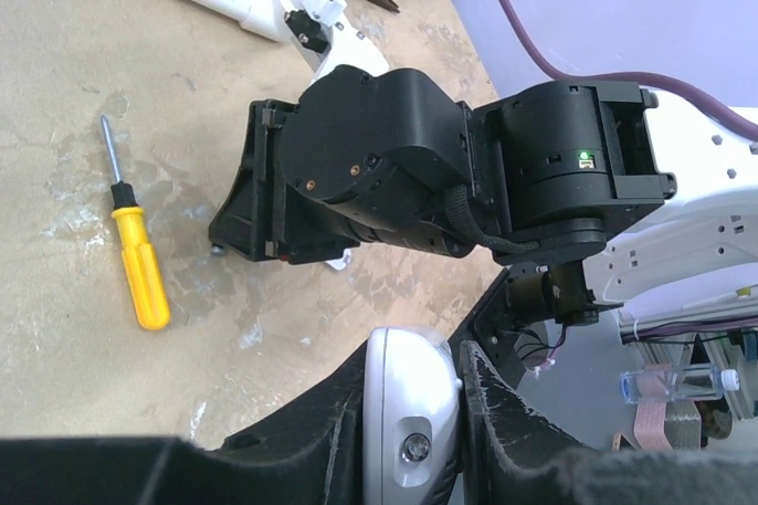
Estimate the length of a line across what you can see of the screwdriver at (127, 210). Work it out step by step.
Physical size ~ 15.3 cm
Endpoints: (103, 115), (157, 329)
Size in pixels = sqrt((157 - 103)**2 + (329 - 115)**2) = 221 px
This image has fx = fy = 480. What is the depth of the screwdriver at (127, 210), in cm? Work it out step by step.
Depth = focal length * physical size / size in pixels = 480 * 15.3 / 221 = 33.2 cm
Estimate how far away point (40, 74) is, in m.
0.303
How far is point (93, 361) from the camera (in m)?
0.289
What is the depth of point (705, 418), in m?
1.650
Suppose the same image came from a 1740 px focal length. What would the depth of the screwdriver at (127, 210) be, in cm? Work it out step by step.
Depth = focal length * physical size / size in pixels = 1740 * 15.3 / 221 = 120.5 cm
